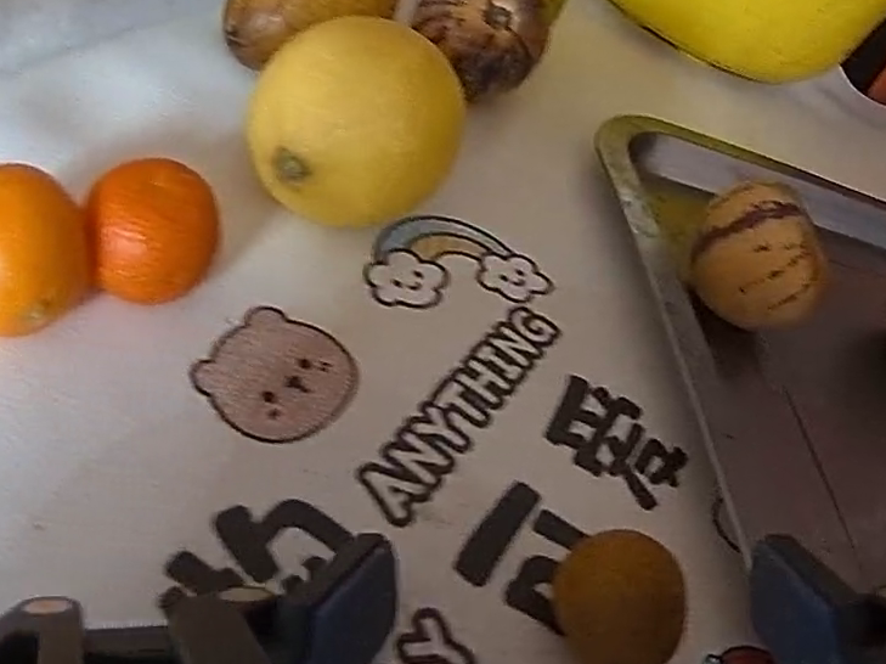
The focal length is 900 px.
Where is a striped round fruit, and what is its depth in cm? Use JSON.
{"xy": [758, 273], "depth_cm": 26.5}
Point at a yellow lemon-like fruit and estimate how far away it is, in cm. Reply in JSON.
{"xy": [360, 107], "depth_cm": 20.6}
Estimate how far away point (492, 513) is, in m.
0.193
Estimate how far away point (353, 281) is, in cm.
22.5
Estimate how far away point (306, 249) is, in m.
0.225
